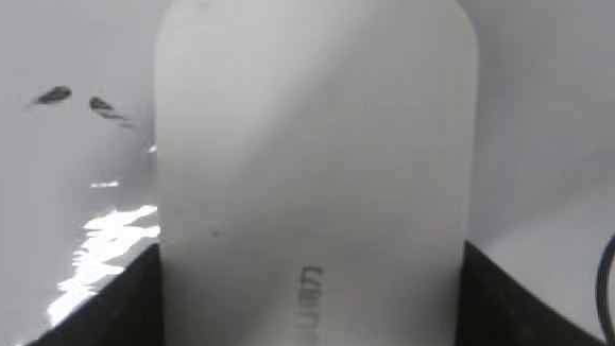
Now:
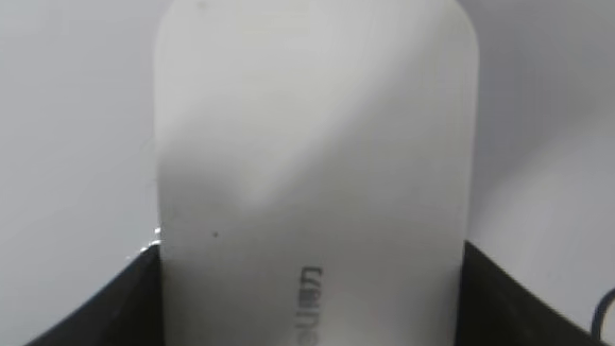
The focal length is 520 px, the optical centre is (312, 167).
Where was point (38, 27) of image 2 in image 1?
out of view
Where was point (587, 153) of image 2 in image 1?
[584, 68]
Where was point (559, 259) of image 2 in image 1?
[549, 196]
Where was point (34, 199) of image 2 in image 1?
out of view
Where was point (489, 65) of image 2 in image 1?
out of view
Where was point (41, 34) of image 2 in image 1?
out of view
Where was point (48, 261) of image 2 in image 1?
out of view
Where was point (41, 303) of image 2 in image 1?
out of view
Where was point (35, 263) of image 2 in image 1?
out of view
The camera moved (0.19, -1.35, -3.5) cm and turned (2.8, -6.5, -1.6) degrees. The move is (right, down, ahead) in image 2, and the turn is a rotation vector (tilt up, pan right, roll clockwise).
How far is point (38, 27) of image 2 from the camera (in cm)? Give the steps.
Same point in image 1: out of view, so can't triangulate
Estimated depth: about 17.9 cm
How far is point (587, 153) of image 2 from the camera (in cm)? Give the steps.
Same point in image 1: (584, 68)
Lens distortion: small
Corrected for the turn = (584, 68) rotated by (-2.8, 6.5, 1.6) degrees = (664, 97)
Shift in x = 664 - 587 = 77 px
Pixels from centre = 664 - 312 = 352 px
Depth = (focal length * move right - pixels from centre * move ahead) / shift = (520 * 0.19 - 352 * (-3.5)) / 77 = (98.8 - (-1232)) / 77 = 1330.8 / 77 = 17.3 cm
